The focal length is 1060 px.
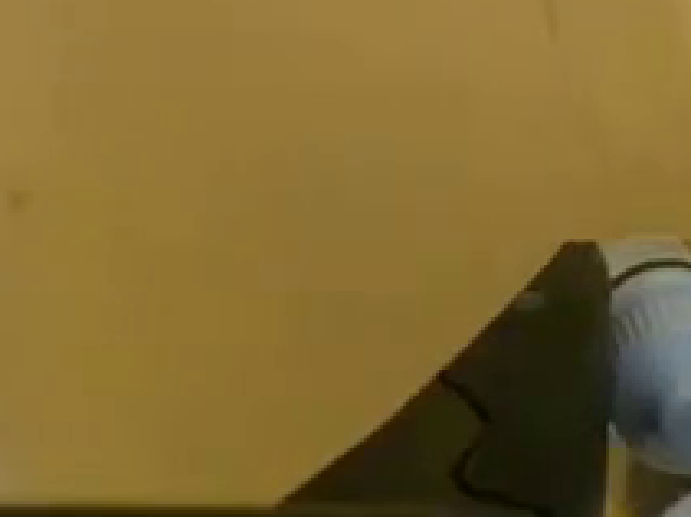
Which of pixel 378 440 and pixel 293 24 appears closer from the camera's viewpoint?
pixel 378 440

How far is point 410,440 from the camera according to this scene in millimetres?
70

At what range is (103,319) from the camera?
15.3cm

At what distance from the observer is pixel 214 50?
0.481 ft

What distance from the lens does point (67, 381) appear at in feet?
0.51

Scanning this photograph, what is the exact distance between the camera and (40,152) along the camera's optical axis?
151 mm

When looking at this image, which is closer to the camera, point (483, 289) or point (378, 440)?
point (378, 440)

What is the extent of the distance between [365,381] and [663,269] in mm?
60

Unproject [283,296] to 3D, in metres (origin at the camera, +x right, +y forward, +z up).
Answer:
(-0.008, 0.149, -0.005)

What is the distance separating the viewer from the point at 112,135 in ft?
0.49

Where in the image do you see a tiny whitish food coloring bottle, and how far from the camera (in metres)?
(672, 361), 0.089 metres

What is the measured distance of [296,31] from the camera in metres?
0.14

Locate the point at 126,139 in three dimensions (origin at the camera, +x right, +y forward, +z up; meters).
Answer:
(-0.028, 0.150, 0.016)

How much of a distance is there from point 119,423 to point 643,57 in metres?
0.09

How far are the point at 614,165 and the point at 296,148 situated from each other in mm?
43

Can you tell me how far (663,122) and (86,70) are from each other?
0.08 meters

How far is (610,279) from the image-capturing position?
4.16 inches
